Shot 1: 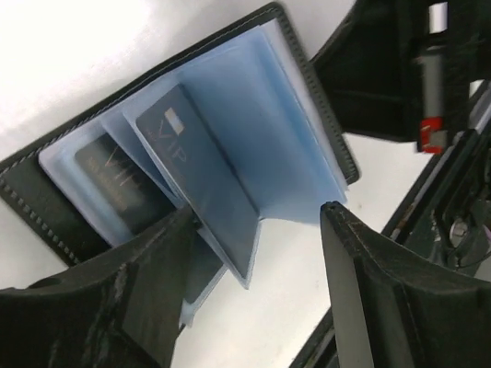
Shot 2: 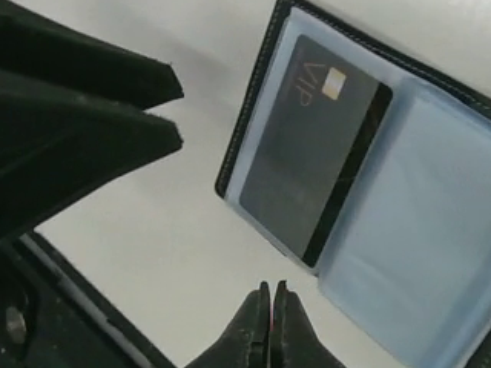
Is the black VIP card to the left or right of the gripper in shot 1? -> left
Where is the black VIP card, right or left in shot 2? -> right
